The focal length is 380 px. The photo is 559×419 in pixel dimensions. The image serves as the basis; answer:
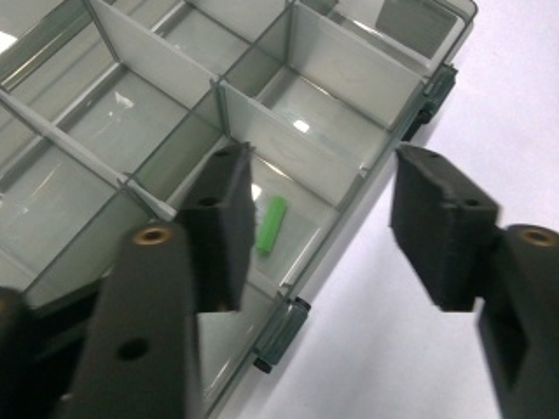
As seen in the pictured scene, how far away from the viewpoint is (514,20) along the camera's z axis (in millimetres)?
212

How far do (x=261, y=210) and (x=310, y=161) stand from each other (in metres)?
0.034

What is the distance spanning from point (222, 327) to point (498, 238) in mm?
111

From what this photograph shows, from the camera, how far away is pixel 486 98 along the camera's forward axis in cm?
19.4

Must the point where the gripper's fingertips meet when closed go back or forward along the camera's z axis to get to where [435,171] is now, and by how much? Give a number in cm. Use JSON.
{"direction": "back", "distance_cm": 1.8}

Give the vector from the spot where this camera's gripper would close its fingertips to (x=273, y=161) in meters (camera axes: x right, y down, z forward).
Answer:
(-0.014, -0.017, 0.061)

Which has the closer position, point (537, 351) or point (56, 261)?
point (537, 351)

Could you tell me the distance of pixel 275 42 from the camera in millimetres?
159

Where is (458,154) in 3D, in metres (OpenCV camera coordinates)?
(0.089, -0.027, 0.182)

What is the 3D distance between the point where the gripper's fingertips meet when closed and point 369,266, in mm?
69

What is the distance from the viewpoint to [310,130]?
0.180 meters

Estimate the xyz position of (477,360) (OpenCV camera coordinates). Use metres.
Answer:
(0.083, 0.063, 0.153)

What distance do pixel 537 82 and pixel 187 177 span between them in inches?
7.58

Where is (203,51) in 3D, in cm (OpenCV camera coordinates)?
(-3.7, -7.8, 18.9)

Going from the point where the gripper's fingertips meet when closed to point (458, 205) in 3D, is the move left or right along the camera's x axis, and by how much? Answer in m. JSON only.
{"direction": "right", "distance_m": 0.025}

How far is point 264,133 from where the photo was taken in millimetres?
151

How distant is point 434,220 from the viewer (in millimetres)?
83

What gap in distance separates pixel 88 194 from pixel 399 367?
0.148 m

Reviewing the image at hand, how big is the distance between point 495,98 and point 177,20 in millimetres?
170

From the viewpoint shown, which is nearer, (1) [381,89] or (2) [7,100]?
(2) [7,100]

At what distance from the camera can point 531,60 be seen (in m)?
0.204

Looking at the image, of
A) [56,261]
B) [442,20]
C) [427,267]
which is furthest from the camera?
[442,20]

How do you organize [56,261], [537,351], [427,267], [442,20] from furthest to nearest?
[442,20] → [56,261] → [427,267] → [537,351]

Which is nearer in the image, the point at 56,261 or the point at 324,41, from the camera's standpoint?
the point at 56,261

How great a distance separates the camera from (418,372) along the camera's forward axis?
0.494ft

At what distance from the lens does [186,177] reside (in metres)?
0.166

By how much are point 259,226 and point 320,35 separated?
84mm
